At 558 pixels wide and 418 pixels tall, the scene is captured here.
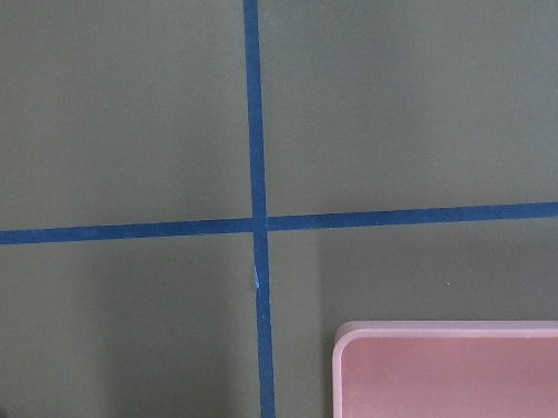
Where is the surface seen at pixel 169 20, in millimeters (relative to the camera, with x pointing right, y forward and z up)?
(-79, 376, 137)

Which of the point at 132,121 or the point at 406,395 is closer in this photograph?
the point at 406,395

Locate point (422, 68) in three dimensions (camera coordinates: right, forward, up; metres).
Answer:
(0.101, 0.368, 0.099)

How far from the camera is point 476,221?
14.08 inches

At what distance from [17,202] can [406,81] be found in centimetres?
29.3

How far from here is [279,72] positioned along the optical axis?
14.58 inches

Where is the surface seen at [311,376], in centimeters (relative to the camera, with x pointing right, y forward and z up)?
(2.3, 35.2, -11.6)

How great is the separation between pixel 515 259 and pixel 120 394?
29.1cm

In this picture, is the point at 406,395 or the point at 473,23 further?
the point at 473,23

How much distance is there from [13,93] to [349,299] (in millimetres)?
285

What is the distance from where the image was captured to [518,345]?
0.34 metres

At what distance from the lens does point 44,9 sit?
14.92 inches

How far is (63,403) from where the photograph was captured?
355mm

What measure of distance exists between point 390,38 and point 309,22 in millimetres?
58

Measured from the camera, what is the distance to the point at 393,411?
0.34 metres

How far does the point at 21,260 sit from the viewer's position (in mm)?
364

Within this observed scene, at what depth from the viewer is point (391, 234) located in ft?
1.18

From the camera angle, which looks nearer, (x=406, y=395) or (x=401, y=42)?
(x=406, y=395)

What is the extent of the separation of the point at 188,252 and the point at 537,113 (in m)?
0.26

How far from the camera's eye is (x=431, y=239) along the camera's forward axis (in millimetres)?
358

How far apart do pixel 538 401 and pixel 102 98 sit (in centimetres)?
36.8
